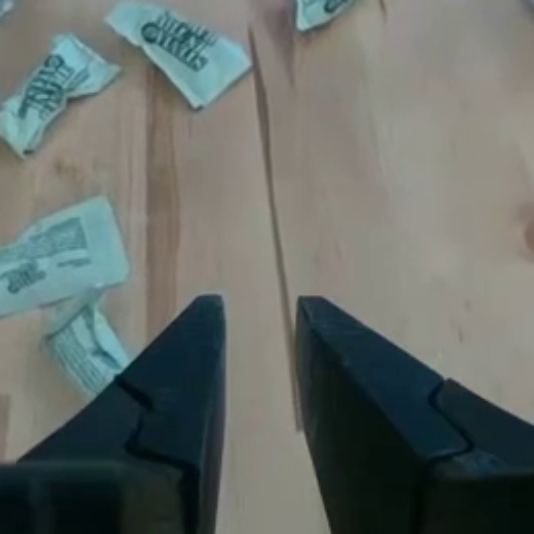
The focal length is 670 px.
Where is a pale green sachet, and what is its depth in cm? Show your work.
Position in the image: (74, 74)
Opposite edges: (5, 138), (91, 52)
Apparent span = sqrt((91 - 5)^2 + (138 - 52)^2) = 122 px
True span ≈ 5.1 cm
Depth = focal length * true span / apparent span = 670 * 5.1 / 122 = 28.0 cm
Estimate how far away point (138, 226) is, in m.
0.23
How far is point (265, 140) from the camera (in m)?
0.25
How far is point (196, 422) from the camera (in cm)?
6.7
